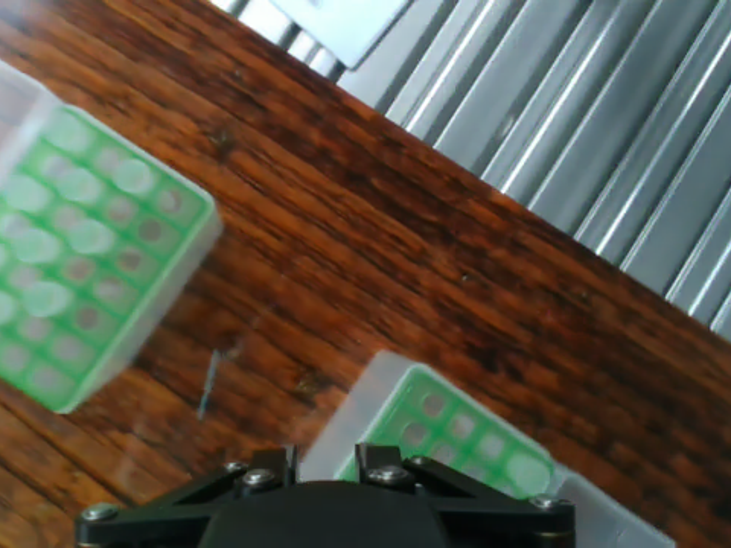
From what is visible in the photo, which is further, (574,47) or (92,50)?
(574,47)

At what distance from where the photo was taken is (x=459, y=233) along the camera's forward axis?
0.48 m

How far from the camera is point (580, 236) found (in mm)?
496

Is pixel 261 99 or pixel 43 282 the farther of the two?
pixel 261 99

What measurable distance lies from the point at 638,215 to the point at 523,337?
0.401 feet

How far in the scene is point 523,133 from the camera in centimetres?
49.2

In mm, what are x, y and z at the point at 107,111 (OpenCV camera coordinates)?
(-173, -108, 454)

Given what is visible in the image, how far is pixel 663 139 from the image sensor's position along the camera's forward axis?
505mm

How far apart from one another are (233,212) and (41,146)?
160 mm

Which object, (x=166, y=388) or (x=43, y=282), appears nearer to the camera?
(x=43, y=282)

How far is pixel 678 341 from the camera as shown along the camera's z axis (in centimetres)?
50.0

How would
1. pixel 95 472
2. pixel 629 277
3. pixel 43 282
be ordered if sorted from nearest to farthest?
pixel 43 282 → pixel 95 472 → pixel 629 277

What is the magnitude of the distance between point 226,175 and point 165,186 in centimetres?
14.0

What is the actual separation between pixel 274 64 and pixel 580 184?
9.11 inches

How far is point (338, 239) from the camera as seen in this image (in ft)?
1.55

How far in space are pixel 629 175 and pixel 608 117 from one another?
0.145 ft

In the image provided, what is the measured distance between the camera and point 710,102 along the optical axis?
51.0 centimetres

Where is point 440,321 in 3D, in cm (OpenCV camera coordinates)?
(5.2, 3.3, 47.9)

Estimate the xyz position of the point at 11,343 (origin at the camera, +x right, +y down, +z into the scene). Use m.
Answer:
(-0.164, 0.032, 0.315)

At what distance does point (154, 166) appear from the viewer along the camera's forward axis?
1.061 feet

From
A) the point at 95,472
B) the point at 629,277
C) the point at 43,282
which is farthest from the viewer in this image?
the point at 629,277

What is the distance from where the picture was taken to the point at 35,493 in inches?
17.50

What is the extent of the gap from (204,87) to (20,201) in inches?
7.18
